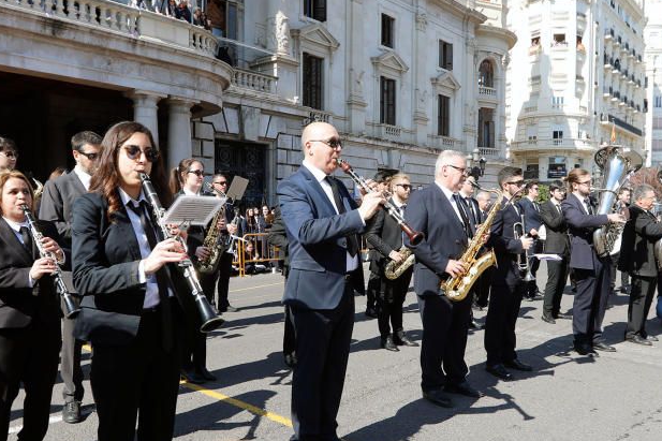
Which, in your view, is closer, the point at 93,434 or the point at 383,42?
the point at 93,434

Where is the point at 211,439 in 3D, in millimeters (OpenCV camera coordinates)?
(-949, 1722, 4392)

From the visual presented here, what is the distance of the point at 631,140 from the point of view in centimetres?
6923

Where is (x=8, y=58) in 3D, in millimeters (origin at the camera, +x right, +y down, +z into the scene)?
(-6811, -3417, 10854)

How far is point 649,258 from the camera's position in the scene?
8115 mm

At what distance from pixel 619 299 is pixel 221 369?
29.5 feet

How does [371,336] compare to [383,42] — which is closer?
[371,336]

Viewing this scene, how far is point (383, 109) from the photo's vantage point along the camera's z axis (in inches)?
1117

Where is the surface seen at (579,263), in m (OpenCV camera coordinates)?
(2.97, 0.50, 7.13)

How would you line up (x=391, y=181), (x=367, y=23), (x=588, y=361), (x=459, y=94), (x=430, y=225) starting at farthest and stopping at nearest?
(x=459, y=94) → (x=367, y=23) → (x=391, y=181) → (x=588, y=361) → (x=430, y=225)

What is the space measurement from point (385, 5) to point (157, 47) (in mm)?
17232

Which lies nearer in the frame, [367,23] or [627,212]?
[627,212]

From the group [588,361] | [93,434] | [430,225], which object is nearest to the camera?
[93,434]

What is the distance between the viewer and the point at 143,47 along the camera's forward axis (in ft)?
42.8

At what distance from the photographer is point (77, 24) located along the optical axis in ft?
38.3

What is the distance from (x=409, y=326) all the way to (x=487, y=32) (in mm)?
30347

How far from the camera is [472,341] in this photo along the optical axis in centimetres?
807

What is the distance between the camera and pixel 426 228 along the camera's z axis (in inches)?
214

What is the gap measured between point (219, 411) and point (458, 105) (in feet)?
101

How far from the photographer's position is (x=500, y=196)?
6.98 metres

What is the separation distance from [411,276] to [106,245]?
6.53 meters

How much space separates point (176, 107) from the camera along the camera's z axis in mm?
14448

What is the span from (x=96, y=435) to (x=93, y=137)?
8.35ft
